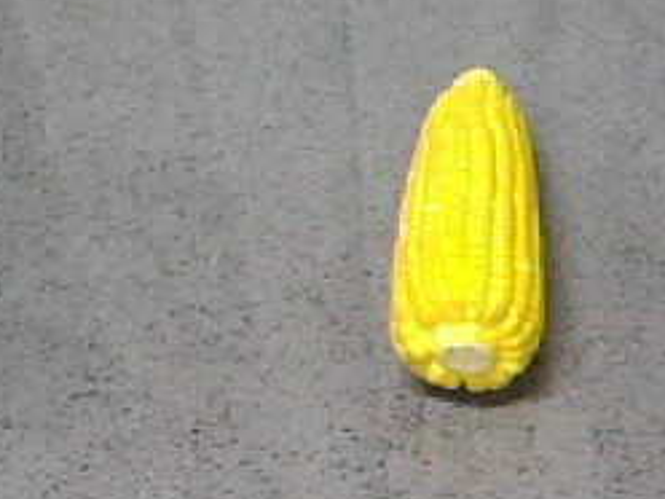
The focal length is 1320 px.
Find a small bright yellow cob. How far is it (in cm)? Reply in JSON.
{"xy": [470, 245], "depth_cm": 43.7}
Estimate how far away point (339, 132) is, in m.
0.57
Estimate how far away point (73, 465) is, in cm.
41.8
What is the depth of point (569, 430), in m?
0.43
